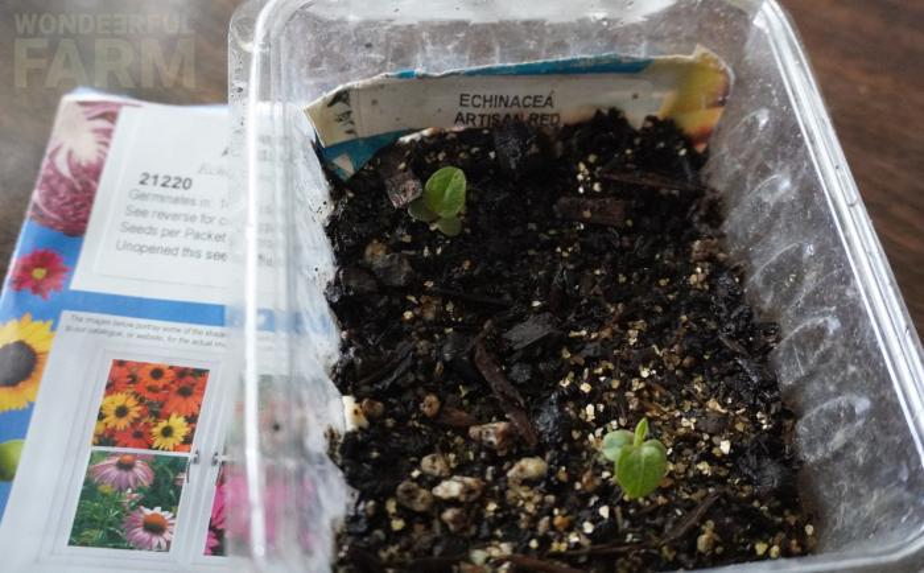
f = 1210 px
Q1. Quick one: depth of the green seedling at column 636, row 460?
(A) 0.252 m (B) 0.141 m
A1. A

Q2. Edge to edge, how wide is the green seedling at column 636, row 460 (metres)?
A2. 0.014 m

